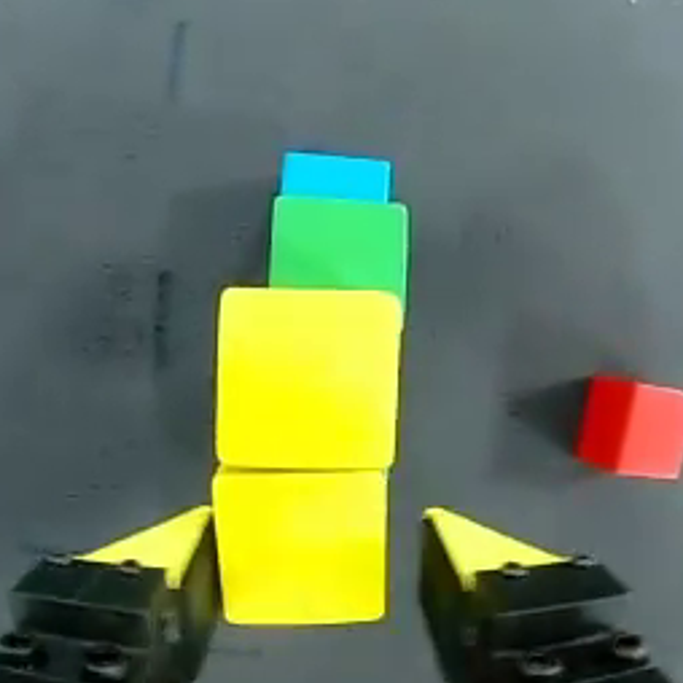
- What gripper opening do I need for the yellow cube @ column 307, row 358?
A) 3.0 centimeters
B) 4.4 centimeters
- A
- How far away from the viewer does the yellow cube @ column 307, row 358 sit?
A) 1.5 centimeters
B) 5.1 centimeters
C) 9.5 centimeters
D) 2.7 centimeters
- C
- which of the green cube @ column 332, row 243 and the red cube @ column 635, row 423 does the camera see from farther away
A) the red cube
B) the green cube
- A
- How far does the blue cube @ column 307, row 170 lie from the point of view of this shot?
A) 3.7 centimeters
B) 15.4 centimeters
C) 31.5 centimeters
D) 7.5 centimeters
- B
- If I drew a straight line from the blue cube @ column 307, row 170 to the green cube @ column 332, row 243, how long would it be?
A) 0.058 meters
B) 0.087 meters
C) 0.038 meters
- C
